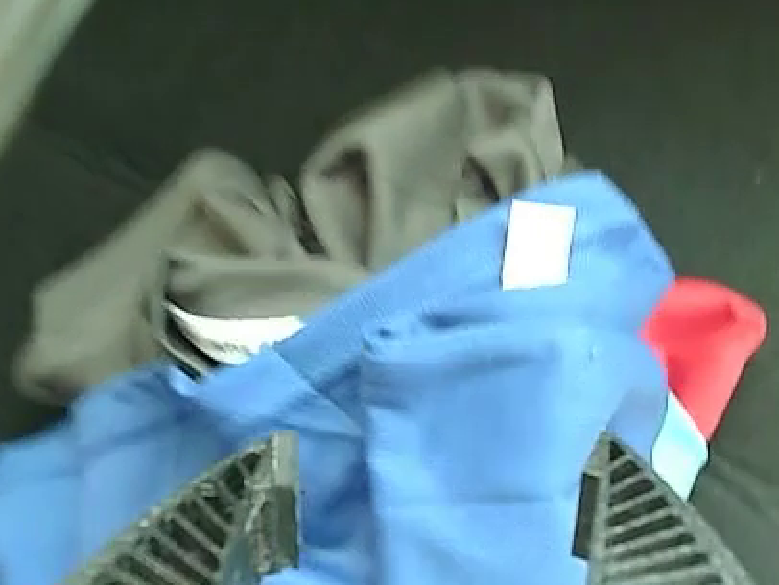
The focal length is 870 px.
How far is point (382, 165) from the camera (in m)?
0.35
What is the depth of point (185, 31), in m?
0.42
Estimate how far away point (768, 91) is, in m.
0.33
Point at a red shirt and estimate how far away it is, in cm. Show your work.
Location: (703, 344)
Edges: (671, 394), (727, 289)
Span in the image = sqrt((727 - 671)^2 + (394 - 289)^2) = 119 px
True span ≈ 4.1 cm
Depth = focal length * true span / span in the image = 870 * 4.1 / 119 = 30.0 cm
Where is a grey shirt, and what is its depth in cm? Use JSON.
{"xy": [352, 198], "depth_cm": 36.4}
